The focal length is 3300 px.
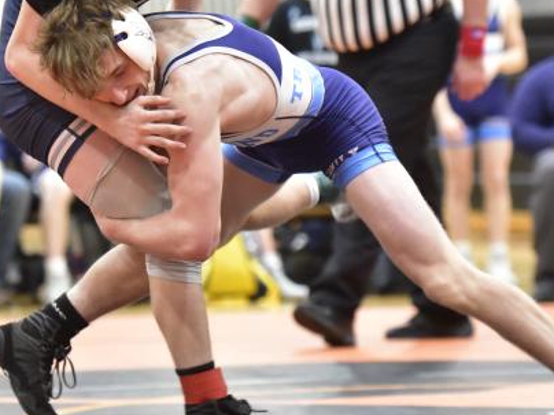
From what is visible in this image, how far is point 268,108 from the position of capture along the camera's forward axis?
567 centimetres

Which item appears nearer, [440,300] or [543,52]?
[440,300]

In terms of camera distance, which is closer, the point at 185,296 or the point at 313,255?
the point at 185,296

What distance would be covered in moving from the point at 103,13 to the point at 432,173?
4.87 meters

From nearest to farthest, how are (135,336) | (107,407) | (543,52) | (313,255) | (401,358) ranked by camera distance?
1. (107,407)
2. (401,358)
3. (135,336)
4. (313,255)
5. (543,52)

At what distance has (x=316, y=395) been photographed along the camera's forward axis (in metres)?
7.76

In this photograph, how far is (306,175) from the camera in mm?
6796

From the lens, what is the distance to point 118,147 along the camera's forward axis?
5729 millimetres

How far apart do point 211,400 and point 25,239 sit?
13499 mm

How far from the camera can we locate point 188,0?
6351 millimetres

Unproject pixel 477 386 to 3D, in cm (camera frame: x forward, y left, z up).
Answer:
(799, -48, -43)

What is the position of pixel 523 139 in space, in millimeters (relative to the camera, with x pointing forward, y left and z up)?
(14555, -1083, 302)

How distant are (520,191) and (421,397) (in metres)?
15.3

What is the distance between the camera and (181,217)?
550cm

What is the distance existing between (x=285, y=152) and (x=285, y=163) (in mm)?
37

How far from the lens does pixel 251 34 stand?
578 centimetres

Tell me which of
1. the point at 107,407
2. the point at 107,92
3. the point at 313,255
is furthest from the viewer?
the point at 313,255

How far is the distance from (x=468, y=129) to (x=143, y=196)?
381 inches

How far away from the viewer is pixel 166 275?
19.1ft

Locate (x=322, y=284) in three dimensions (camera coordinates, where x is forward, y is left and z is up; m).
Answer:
(9.79, -0.14, -0.23)

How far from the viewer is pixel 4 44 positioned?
5.98 metres

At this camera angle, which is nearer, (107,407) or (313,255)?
(107,407)

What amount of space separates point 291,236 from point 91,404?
7390 mm
